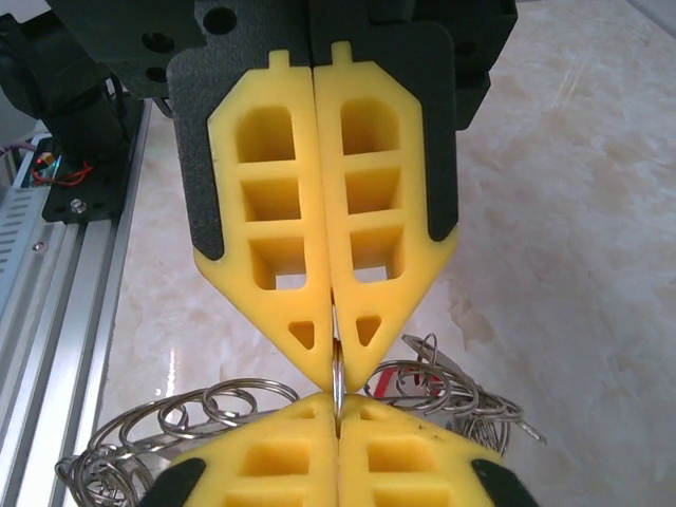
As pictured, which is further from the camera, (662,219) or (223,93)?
(662,219)

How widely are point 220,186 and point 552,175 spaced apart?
42.0 cm

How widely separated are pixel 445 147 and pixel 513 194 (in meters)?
0.360

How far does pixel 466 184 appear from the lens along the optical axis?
1.347ft

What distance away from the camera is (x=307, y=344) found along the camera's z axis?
0.272 ft

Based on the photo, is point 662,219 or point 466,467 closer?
point 466,467

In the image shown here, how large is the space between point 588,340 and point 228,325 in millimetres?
276

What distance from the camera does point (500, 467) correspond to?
0.062 meters

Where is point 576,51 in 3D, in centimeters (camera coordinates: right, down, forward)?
(32.2, -28.0, 55.6)

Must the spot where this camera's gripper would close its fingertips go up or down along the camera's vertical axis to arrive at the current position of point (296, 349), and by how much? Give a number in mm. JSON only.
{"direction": "up", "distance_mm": 18}

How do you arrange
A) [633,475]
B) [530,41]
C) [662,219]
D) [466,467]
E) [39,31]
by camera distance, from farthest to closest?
[530,41], [662,219], [39,31], [633,475], [466,467]

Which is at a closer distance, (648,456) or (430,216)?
(430,216)

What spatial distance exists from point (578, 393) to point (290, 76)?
0.306 m

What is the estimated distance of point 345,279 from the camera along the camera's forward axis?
0.260 feet

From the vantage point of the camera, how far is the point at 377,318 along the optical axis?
8.1cm

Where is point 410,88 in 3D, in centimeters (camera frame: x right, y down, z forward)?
(1.3, -3.1, 7.6)

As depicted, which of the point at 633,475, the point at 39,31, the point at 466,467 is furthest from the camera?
the point at 39,31

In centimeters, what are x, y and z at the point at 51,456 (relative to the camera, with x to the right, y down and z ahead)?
(-18.9, 13.1, 27.1)

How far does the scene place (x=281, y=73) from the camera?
75mm

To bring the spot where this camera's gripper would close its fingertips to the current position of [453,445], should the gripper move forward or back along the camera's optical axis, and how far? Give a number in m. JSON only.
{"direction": "back", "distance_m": 0.026}

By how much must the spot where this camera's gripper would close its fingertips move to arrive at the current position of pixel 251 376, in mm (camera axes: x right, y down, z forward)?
(-63, 50, 206)

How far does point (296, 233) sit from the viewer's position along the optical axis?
7.8 centimetres

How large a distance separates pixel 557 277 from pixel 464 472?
330 millimetres

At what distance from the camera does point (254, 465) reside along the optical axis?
0.071 metres

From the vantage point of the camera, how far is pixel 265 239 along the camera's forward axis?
0.078 meters

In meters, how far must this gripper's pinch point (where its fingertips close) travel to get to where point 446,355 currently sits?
0.231

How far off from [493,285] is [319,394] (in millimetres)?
287
